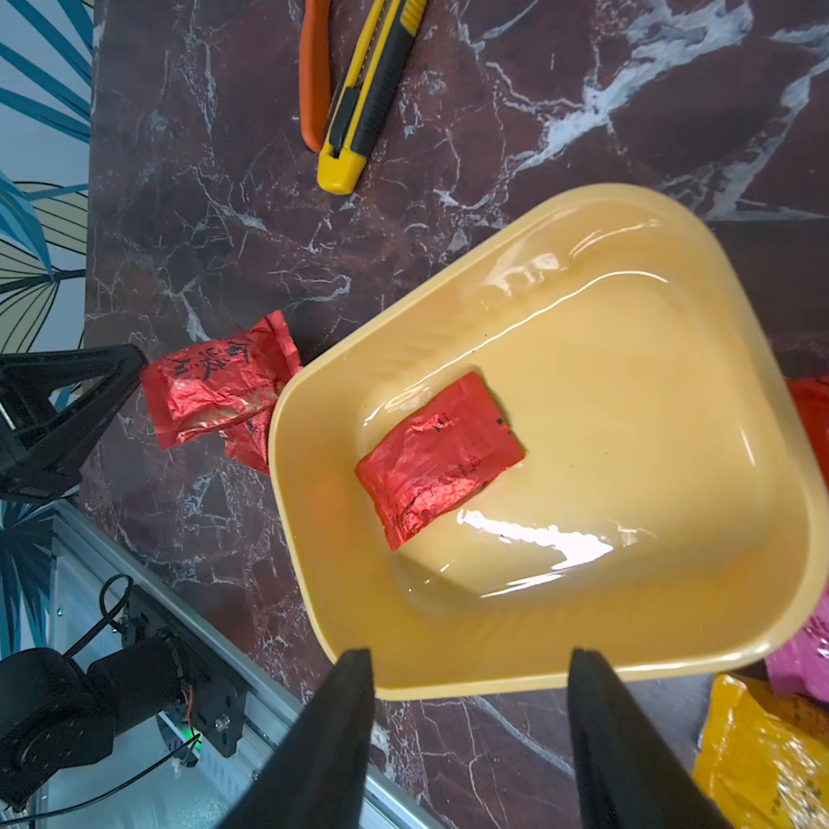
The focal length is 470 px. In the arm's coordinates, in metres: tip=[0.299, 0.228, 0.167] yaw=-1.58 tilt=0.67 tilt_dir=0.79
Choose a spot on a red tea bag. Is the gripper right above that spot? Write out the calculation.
Red tea bag: pixel (448, 447)
Spot straight below the gripper: (626, 515)
Gap right in the picture ~ -0.090 m
Gap up in the picture ~ 0.028 m
Picture right, in the arm's axes = (cos(yaw), sin(yaw)) = (cos(-1.58), sin(-1.58)) = (-0.009, -1.000)
Picture up, in the arm's axes = (-sin(yaw), cos(yaw)) = (1.000, -0.009)
Move = gap right * picture right + gap up * picture up = -0.090 * (-0.009, -1.000) + 0.028 * (1.000, -0.009) = (0.029, 0.090) m
Target = tip + move = (0.299, 0.228) + (0.029, 0.090) = (0.328, 0.318) m
Distance to move = sqrt(0.029**2 + 0.090**2) = 0.095 m
Lined up (within 0.02 m)? 0.095 >= 0.02, so no
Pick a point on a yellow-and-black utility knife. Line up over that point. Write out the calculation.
Yellow-and-black utility knife: pixel (389, 32)
Spot straight below the gripper: (626, 515)
Gap right in the picture ~ -0.128 m
Gap up in the picture ~ 0.248 m
Picture right, in the arm's axes = (cos(yaw), sin(yaw)) = (cos(-1.58), sin(-1.58)) = (-0.009, -1.000)
Picture up, in the arm's axes = (-sin(yaw), cos(yaw)) = (1.000, -0.009)
Move = gap right * picture right + gap up * picture up = -0.128 * (-0.009, -1.000) + 0.248 * (1.000, -0.009) = (0.249, 0.126) m
Target = tip + move = (0.299, 0.228) + (0.249, 0.126) = (0.548, 0.354) m
Distance to move = sqrt(0.249**2 + 0.126**2) = 0.279 m
Lined up already (within 0.02 m)? 0.279 >= 0.02, so no
